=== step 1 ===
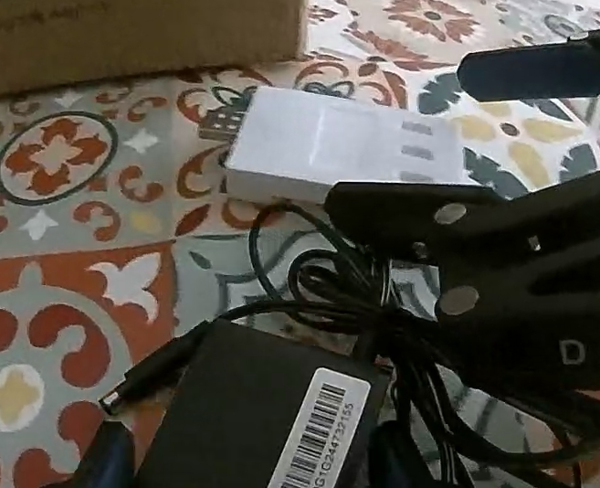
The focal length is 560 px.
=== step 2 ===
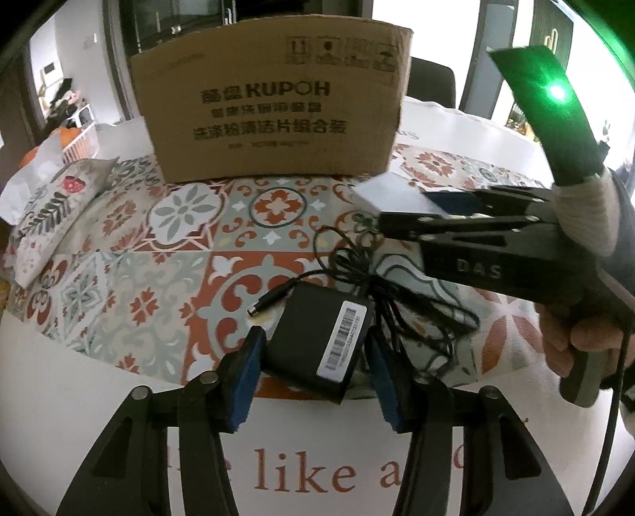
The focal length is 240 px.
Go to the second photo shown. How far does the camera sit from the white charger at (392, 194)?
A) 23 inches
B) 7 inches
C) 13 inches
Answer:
B)
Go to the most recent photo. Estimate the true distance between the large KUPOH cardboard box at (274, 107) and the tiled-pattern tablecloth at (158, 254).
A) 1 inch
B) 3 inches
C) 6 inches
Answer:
C)
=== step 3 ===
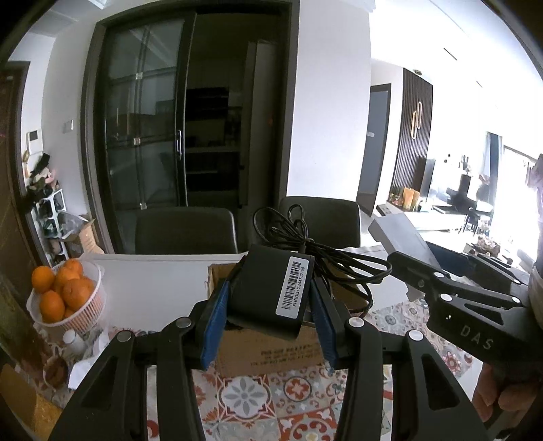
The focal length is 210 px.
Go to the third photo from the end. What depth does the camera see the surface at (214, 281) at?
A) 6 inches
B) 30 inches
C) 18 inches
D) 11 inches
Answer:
A)
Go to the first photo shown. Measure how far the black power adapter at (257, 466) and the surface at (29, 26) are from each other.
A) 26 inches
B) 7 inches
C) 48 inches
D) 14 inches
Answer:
B)
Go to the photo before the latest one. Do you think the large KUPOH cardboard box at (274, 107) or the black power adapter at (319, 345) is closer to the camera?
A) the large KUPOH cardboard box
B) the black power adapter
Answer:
B)
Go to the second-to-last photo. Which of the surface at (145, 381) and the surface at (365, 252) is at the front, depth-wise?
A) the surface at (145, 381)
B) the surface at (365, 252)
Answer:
A)
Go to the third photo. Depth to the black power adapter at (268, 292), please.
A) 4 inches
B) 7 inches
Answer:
A)
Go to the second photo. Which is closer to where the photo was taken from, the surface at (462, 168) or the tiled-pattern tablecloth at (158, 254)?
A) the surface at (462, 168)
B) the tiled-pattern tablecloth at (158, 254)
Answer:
B)
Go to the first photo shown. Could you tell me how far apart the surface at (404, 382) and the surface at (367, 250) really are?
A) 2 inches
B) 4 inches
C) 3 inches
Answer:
A)
